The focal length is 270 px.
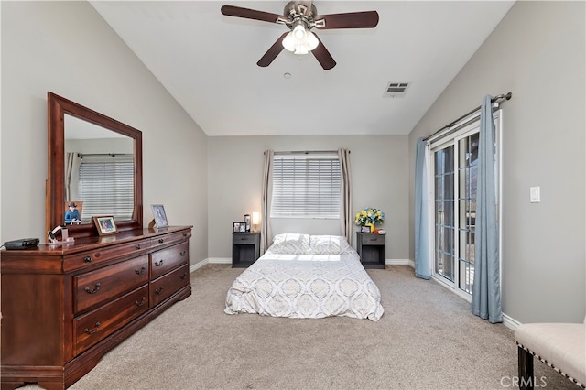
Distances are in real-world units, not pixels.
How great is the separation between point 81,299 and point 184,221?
8.27ft

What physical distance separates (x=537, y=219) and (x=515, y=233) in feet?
0.96

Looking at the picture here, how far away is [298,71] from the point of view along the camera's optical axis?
139 inches

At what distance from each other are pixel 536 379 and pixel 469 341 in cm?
51

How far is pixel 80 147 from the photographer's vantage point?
2521 mm

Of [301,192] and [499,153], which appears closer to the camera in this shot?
[499,153]

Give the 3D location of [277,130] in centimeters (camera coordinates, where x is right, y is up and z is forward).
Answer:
(-29, 122, 510)

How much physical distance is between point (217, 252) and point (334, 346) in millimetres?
3598

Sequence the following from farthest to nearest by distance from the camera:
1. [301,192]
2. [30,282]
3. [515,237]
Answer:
[301,192], [515,237], [30,282]

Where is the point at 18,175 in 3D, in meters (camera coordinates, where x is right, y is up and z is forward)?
(-2.08, 0.15, 2.04)

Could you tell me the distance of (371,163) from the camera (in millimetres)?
5176

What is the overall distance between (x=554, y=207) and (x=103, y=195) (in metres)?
4.08

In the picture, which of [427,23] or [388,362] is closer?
[388,362]

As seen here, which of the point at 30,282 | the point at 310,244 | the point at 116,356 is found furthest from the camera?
the point at 310,244

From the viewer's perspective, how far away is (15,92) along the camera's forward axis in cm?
202

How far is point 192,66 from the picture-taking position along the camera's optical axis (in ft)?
11.3

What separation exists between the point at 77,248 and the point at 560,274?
140 inches

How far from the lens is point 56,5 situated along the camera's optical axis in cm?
235

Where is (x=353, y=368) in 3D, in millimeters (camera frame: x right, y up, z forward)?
(441, -1256, 1950)

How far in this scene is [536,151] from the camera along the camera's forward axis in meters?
2.29

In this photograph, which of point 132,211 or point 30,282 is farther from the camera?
point 132,211

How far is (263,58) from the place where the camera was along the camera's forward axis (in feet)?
8.19

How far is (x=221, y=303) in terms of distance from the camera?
3.22 meters
